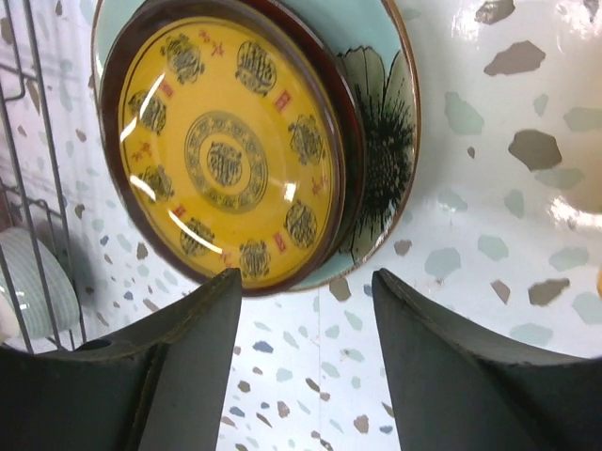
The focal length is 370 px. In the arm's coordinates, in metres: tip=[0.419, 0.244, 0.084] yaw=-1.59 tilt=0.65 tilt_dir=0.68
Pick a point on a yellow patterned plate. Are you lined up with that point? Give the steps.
Yellow patterned plate: pixel (222, 136)
Going straight down, the gripper lands at: (339, 241)
Error right in the image ≈ -0.067 m
Error up in the image ≈ 0.046 m
Image right, in the arm's axes = (cos(yaw), sin(yaw)) = (cos(-1.59), sin(-1.59)) = (-0.019, -1.000)
Image up, in the arm's axes = (-sin(yaw), cos(yaw)) = (1.000, -0.019)
Move = error right · image right + error up · image up = -0.067 · (-0.019, -1.000) + 0.046 · (1.000, -0.019) = (0.047, 0.066) m
Goal = tip + move = (0.419, 0.244) + (0.047, 0.066) = (0.466, 0.310) m
Distance to move = √(0.047² + 0.066²) = 0.081 m
Lined up (within 0.02 m)? 0.081 ≥ 0.02, so no
